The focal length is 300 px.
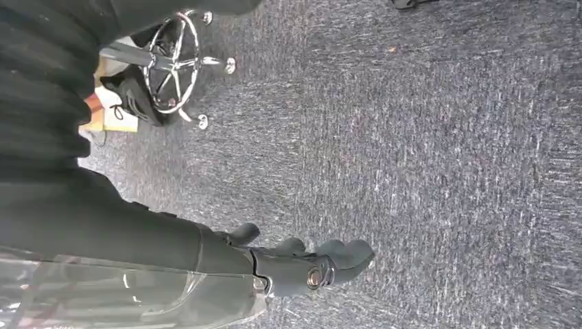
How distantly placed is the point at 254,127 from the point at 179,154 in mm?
391

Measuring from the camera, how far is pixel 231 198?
0.926m

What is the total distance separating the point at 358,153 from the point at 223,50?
1.849 feet

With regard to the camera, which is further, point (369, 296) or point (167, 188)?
point (167, 188)

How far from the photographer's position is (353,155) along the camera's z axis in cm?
67.5

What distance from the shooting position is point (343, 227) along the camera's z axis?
69.6cm

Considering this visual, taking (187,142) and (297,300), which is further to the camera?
(187,142)

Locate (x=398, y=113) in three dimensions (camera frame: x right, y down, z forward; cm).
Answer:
(22.1, -11.0, 61.2)

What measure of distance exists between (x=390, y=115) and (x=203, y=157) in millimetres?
639

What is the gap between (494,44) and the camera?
510 millimetres

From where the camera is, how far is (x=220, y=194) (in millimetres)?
959

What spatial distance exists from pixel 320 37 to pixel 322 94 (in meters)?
0.139

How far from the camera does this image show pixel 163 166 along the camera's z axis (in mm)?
1162

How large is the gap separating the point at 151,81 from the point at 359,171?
32.83 inches

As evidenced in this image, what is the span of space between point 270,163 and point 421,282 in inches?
18.27

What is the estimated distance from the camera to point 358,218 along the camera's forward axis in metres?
0.673

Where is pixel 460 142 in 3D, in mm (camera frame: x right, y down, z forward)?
(312, -44, 547)

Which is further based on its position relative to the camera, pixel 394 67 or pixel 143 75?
pixel 143 75

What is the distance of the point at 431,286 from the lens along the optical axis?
0.582 metres

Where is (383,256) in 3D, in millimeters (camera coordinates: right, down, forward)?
(198, 193, 640)

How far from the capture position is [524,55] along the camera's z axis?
0.487 m

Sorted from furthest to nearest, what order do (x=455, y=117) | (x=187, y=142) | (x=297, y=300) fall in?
(x=187, y=142) > (x=297, y=300) > (x=455, y=117)

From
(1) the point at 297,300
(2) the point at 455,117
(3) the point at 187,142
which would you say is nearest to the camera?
(2) the point at 455,117
